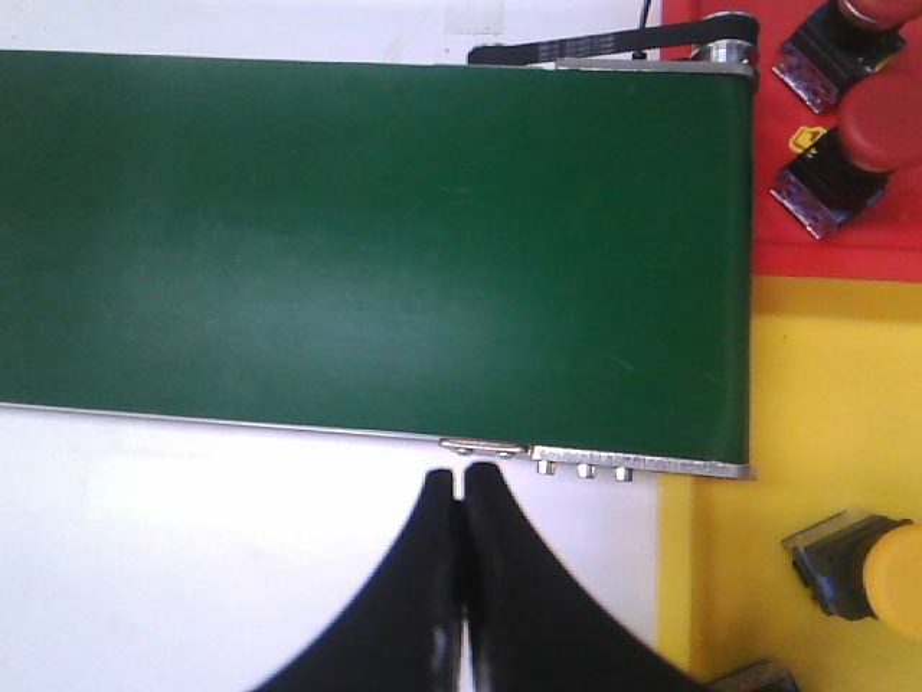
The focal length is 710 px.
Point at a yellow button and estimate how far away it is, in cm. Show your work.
Location: (895, 558)
Edges: (892, 531), (892, 627)
Size in pixels = 627 − 531 = 96 px
True size ≈ 3.1 cm
Distance from the camera = focal length × true size ÷ size in pixels = 710 × 3.1 ÷ 96 = 22.9 cm
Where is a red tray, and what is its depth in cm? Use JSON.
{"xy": [879, 245], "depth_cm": 32.7}
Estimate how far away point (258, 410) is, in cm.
26.7
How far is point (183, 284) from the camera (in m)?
0.280
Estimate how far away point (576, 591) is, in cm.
7.7
